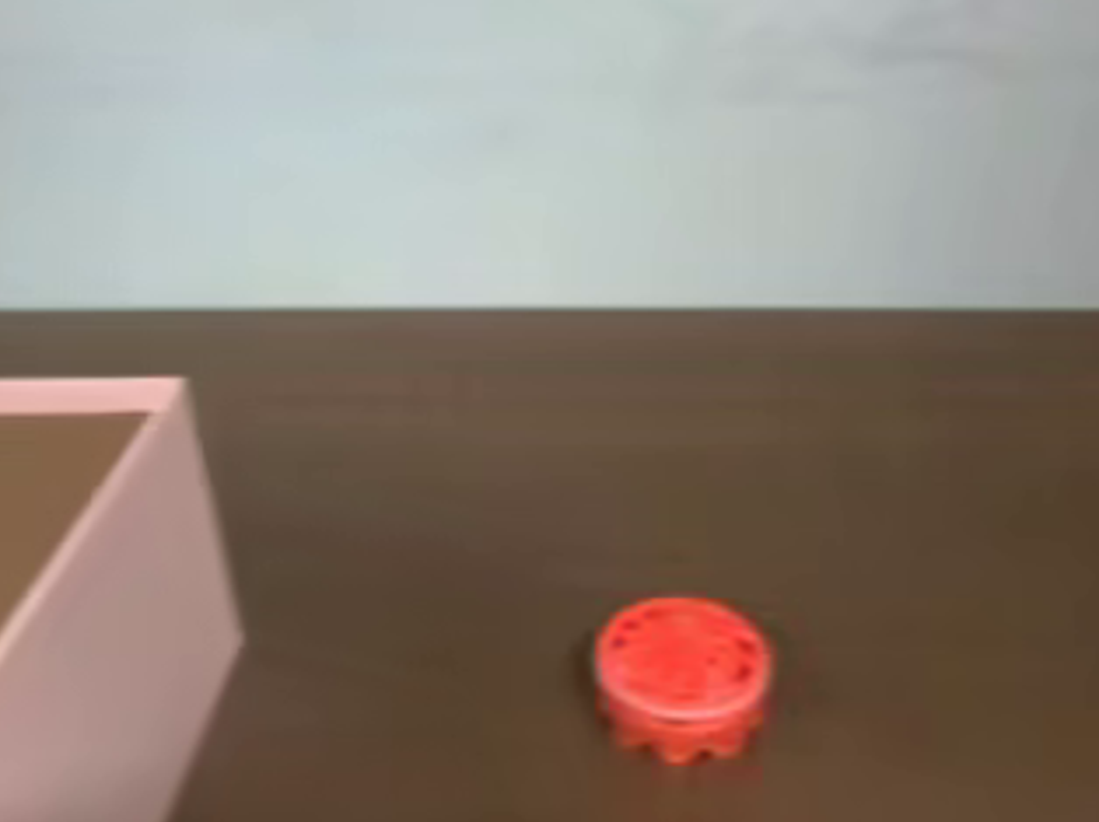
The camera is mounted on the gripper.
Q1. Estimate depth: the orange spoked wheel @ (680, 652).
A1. It's roughly 13.6 in from the lens.

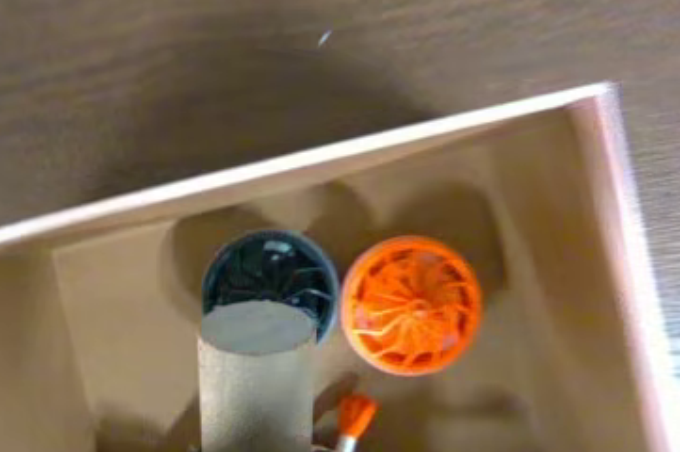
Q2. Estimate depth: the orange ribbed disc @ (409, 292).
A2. It's roughly 9.0 in from the lens.

